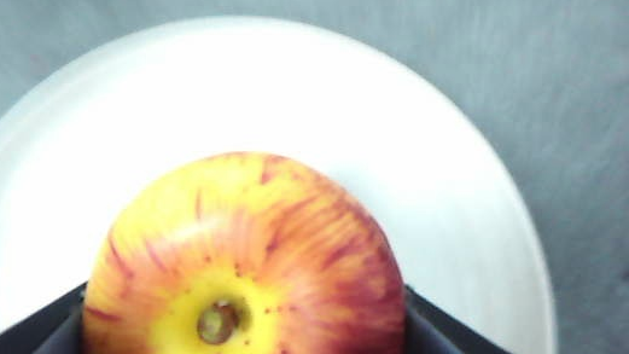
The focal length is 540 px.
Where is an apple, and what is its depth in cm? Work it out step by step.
Pixel: (244, 299)
Opposite edges: (83, 315), (403, 315)
Size in the image = 403 - 83 = 320 px
Actual size ≈ 6.3 cm
Distance = focal length · actual size / size in the image = 540 · 6.3 / 320 = 10.6 cm
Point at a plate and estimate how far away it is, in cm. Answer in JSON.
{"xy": [168, 96], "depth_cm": 20.3}
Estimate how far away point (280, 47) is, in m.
0.201
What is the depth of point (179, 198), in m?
0.106
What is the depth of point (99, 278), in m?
0.107
